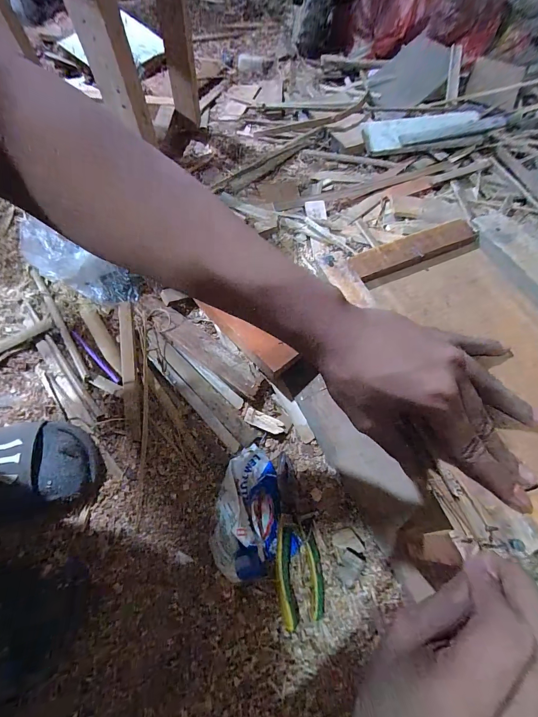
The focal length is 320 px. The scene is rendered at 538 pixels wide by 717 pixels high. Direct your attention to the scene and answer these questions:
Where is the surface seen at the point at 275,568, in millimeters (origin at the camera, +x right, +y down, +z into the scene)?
(7, 236, 355)

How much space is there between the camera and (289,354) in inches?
16.81

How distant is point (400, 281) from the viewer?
31.4 cm

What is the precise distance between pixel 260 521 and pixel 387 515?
14.9 centimetres

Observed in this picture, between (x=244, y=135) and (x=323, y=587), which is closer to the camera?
(x=323, y=587)

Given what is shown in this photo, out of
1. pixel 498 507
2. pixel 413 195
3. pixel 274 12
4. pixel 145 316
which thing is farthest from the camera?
pixel 274 12

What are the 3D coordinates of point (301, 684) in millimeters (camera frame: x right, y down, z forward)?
(33, 332, 323)

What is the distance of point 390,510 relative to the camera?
0.375m

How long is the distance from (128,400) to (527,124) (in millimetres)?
1065

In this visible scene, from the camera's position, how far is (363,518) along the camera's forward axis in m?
0.380

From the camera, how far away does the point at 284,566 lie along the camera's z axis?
0.359 metres

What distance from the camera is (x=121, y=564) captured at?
0.359 metres

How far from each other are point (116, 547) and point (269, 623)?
0.190 metres

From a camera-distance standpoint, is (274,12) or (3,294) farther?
(274,12)

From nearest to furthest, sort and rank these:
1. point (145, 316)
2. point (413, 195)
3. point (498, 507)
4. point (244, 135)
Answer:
point (498, 507) < point (145, 316) < point (413, 195) < point (244, 135)

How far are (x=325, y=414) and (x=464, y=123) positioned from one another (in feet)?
2.417

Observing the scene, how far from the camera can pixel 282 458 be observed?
0.414 metres

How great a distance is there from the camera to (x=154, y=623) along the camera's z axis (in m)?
0.337

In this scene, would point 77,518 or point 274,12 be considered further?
point 274,12

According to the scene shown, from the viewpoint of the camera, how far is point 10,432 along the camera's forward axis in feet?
1.274

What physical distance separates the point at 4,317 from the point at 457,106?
1.006 m

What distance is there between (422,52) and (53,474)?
3.941 feet

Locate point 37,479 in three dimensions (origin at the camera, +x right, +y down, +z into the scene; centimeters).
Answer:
(-27.3, 14.3, 36.9)
